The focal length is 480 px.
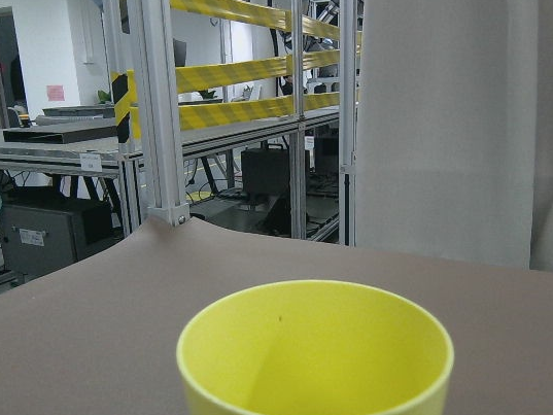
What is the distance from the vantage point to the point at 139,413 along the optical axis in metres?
0.252

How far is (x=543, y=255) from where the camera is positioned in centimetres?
91.5

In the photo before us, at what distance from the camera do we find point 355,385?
176 mm

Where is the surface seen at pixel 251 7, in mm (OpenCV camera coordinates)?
(-102, -826, 1984)

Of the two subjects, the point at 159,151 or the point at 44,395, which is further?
the point at 159,151

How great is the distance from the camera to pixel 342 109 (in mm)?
1050

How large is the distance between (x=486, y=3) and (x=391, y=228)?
477 millimetres

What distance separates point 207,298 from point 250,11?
5.976 feet

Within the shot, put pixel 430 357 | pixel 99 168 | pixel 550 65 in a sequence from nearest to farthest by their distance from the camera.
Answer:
1. pixel 430 357
2. pixel 550 65
3. pixel 99 168

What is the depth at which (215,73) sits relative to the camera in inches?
69.28

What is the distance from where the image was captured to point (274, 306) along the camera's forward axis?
6.95 inches

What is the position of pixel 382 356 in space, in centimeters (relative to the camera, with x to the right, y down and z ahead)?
(3.7, 5.3, 16.7)

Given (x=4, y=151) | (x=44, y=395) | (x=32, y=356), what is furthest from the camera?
(x=4, y=151)

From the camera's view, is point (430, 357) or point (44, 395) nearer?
point (430, 357)

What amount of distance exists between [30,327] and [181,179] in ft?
0.755

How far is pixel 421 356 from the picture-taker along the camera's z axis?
0.151 meters

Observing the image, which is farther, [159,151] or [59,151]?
[59,151]

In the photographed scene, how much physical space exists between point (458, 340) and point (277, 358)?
17.4 cm

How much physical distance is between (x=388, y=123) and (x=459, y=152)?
15.7cm

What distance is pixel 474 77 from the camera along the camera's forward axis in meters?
0.911

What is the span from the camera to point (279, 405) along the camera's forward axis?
18.2 centimetres

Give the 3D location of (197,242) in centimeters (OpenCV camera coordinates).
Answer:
(-8.2, 3.6, 49.9)

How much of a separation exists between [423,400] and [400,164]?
37.17 inches
